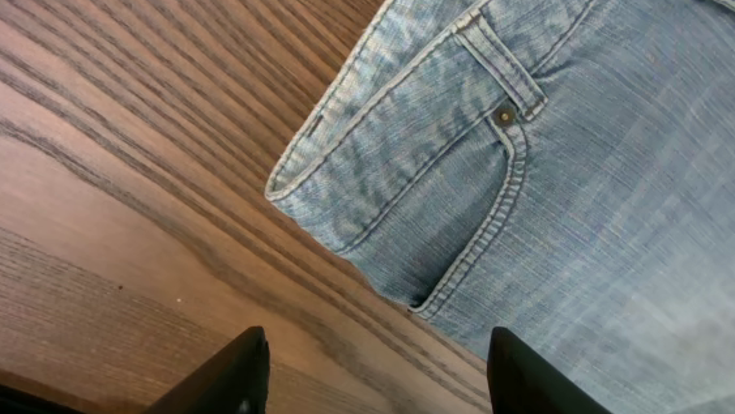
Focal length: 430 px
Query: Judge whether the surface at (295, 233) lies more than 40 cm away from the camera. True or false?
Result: False.
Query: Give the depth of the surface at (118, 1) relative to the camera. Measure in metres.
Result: That's 0.156 m.
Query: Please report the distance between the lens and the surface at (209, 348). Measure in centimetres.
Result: Approximately 22.6 cm.
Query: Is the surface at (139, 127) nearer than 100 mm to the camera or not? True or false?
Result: False.
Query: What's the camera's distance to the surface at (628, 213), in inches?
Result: The surface at (628, 213) sits about 8.8 in away.
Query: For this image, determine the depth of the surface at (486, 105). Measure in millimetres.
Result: 187 mm.
